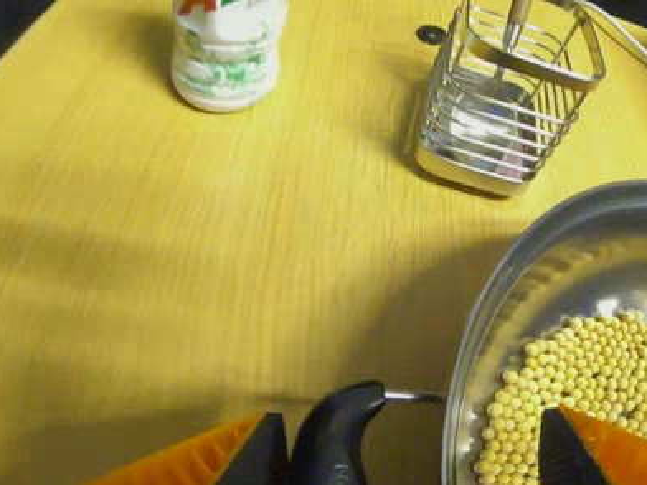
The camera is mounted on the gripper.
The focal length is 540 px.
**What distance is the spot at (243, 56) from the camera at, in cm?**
25.4 cm.

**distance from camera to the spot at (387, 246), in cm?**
25.7 cm.

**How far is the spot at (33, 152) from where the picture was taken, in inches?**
9.6 in.

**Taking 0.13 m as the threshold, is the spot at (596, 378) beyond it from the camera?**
Yes.

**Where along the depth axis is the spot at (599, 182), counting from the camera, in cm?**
31.5 cm.

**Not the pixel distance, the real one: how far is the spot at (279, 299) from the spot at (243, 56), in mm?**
139 mm.

